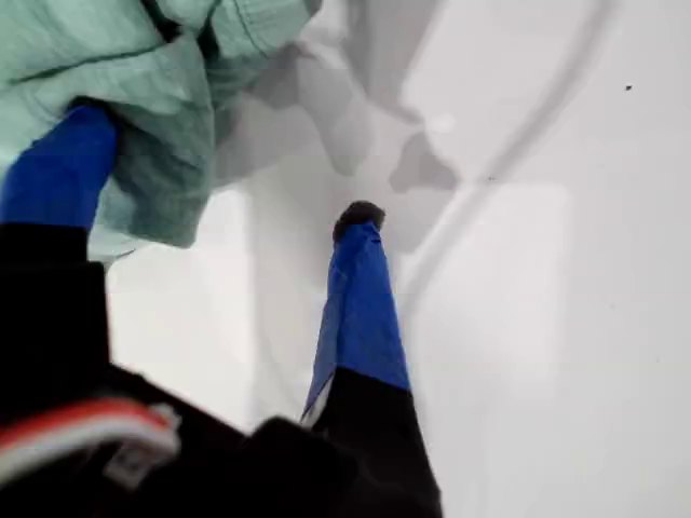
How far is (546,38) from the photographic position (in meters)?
0.20

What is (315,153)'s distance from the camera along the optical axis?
0.776 feet

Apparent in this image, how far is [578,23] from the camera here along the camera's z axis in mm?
193

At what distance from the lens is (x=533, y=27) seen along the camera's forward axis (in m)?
0.20

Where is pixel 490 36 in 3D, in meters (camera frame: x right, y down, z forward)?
(0.056, -0.084, 0.201)

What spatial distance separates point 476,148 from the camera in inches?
8.67

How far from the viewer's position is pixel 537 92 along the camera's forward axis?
206 mm

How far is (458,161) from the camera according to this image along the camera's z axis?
0.735ft

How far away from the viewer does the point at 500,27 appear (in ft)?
0.65

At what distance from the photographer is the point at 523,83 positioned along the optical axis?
20.6 cm

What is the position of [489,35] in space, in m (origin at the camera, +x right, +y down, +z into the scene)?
(0.056, -0.085, 0.201)

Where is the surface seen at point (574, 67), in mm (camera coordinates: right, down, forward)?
(87, -72, 199)
